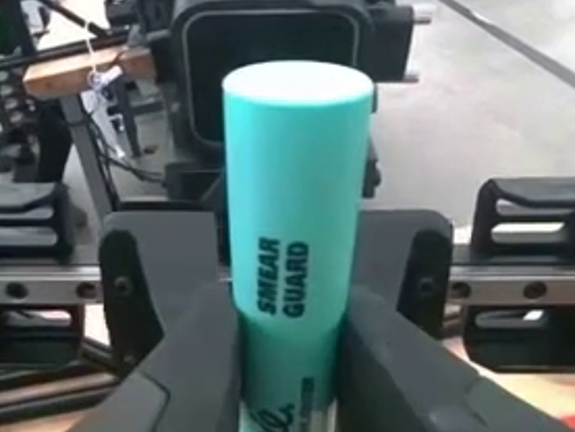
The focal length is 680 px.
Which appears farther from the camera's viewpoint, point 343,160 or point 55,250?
point 55,250

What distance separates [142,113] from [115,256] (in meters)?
3.137

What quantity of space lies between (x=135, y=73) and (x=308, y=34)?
1.702 meters

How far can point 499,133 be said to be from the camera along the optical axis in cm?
280.6

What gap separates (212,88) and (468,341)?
10.3 cm

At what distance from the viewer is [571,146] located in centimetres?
265.5

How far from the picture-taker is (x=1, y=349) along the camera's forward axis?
0.642ft

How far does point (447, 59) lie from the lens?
353.1cm

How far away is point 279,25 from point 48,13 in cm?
206.2

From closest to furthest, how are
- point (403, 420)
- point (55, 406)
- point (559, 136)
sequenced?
point (403, 420)
point (55, 406)
point (559, 136)

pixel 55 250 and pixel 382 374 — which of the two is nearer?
pixel 382 374

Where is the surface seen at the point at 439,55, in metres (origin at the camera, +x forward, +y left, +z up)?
(3.598, -0.777, 0.843)

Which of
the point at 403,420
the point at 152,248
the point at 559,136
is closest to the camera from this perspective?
the point at 403,420

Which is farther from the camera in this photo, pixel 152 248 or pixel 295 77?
pixel 152 248

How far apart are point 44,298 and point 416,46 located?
375.7 cm

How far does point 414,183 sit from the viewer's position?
2576mm

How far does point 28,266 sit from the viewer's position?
0.189m

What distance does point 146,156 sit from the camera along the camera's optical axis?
2.874 metres

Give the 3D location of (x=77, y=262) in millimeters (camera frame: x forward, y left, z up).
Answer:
(193, 63, -14)

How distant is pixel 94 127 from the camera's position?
6.401ft

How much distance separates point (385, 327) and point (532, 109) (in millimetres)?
3059

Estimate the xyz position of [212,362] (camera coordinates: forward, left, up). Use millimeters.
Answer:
(76, 9, -17)

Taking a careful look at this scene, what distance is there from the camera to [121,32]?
1801mm
